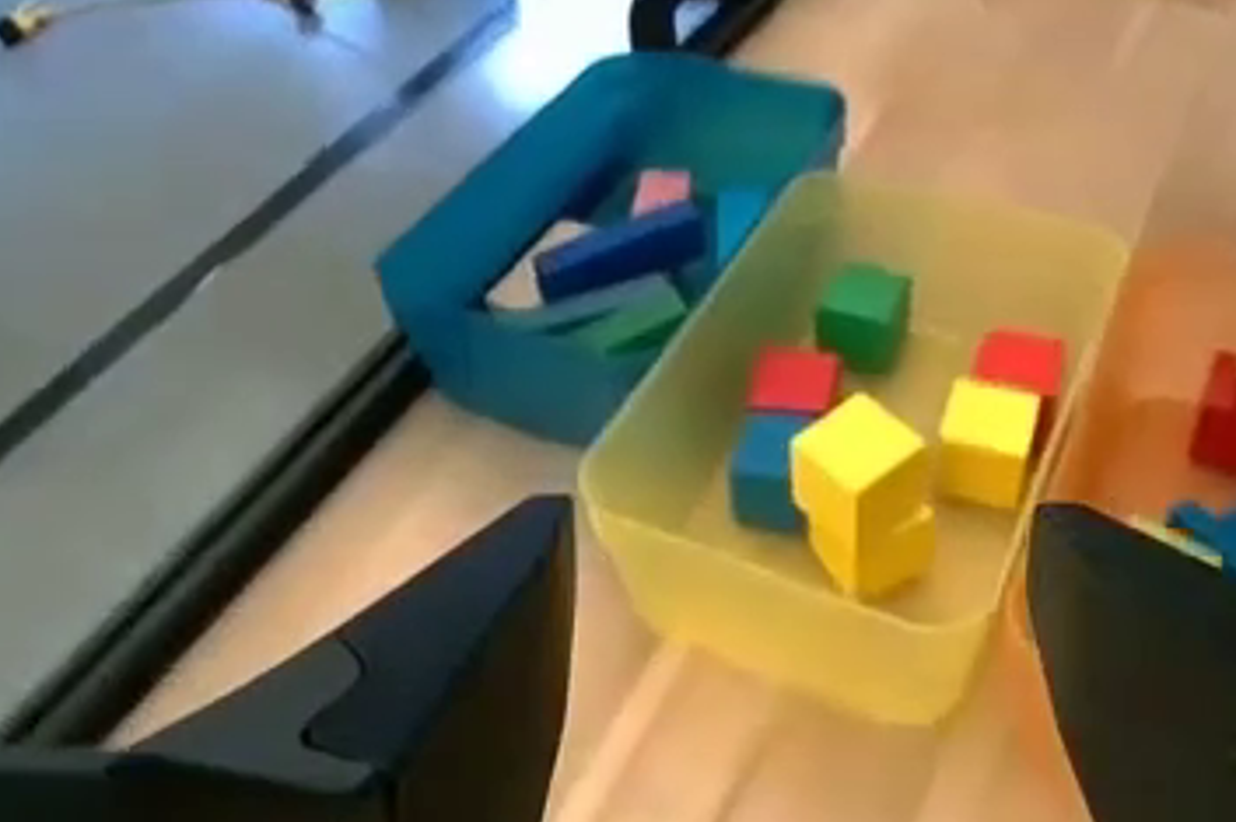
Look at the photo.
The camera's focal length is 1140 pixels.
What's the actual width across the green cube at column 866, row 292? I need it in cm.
3.4
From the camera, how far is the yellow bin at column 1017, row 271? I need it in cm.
42.7
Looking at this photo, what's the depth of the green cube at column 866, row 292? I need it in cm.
44.0
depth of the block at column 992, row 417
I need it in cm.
38.6
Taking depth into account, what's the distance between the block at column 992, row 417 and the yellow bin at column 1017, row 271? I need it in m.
0.070
